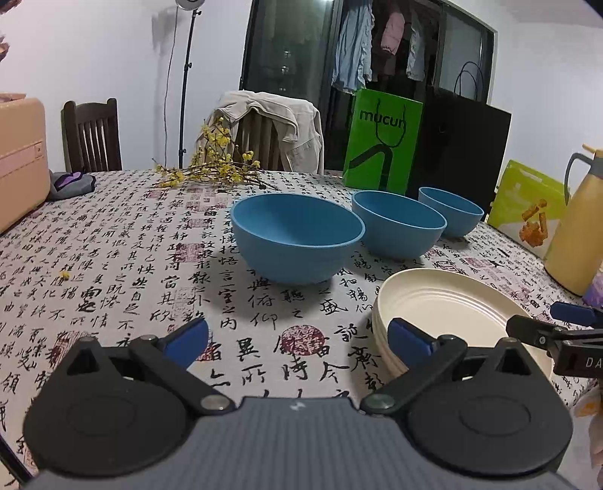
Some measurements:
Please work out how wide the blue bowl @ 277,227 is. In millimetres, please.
121 millimeters, roughly.
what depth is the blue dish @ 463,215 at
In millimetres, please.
Roughly 463 millimeters from the viewpoint.
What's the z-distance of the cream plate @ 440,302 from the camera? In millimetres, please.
Around 302 millimeters.
